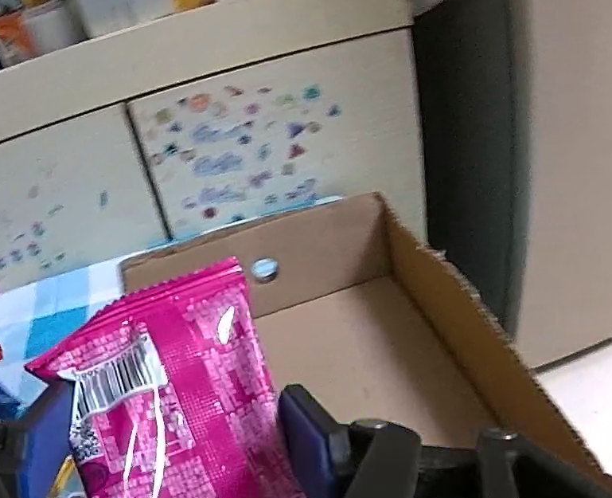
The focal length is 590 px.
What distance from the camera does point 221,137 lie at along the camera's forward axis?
51.4 centimetres

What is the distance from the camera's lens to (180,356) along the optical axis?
13.8 centimetres

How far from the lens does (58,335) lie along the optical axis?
0.456 m

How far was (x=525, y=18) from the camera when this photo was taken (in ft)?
1.461

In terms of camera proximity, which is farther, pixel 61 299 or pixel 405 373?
pixel 61 299

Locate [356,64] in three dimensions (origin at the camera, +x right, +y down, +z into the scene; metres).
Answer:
(0.050, -0.165, 0.517)

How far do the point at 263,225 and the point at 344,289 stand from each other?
0.082 metres

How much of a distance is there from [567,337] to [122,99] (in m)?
0.559

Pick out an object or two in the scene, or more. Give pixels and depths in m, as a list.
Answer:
- box (461, 294): 0.339 m
- pink snack bag (183, 421): 0.130 m

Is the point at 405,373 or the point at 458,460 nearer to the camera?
the point at 458,460

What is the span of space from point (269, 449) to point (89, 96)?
0.406m

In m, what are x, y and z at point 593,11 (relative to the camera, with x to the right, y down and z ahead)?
(0.260, -0.200, 0.444)

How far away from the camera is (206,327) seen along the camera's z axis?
14.4cm

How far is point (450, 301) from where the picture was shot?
35.7 cm

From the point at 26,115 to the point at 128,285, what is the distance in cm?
19.0

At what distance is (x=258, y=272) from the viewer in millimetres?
414

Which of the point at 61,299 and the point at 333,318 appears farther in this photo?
the point at 61,299

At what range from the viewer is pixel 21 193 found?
480 mm
